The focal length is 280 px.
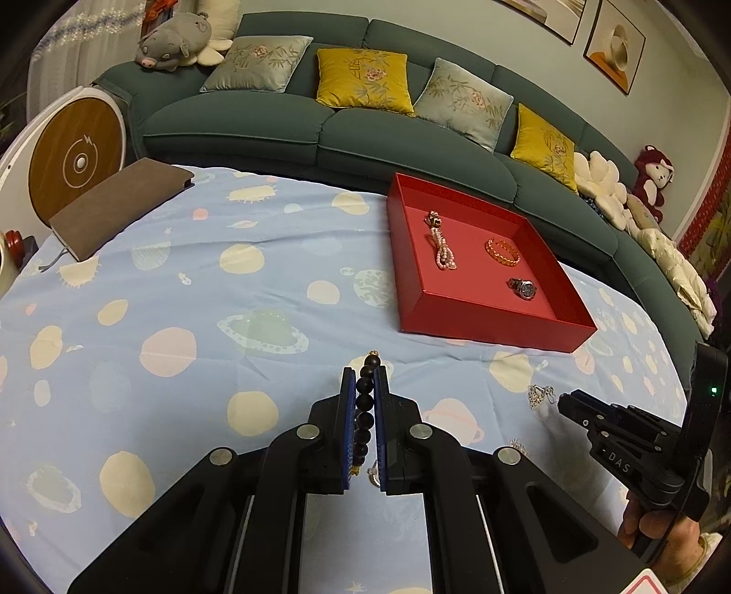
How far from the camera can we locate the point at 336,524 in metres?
0.130

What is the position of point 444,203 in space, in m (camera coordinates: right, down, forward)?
(0.116, -0.156, 0.395)

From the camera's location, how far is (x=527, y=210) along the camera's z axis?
871mm

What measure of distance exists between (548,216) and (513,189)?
0.588 feet

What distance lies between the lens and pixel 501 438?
0.194 metres

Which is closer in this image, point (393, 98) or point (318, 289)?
point (318, 289)

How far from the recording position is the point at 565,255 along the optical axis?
1011 mm

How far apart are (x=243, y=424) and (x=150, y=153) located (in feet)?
3.798

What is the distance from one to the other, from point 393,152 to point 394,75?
21.63 inches

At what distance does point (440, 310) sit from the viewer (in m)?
0.219

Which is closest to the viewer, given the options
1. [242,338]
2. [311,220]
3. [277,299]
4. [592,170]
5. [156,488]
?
[156,488]

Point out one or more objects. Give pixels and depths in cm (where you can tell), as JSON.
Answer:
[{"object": "brown notebook", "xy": [121, 208]}, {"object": "green sofa", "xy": [365, 132], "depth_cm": 76.9}, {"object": "dark bead bracelet", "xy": [364, 411]}]

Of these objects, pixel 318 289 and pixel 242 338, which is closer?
pixel 242 338

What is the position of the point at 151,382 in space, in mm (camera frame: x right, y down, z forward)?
(-151, 53, 151)

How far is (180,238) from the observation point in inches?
9.69

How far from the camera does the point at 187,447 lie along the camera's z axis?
0.134 m

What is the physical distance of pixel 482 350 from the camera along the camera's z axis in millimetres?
244

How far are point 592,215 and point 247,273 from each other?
139.2cm
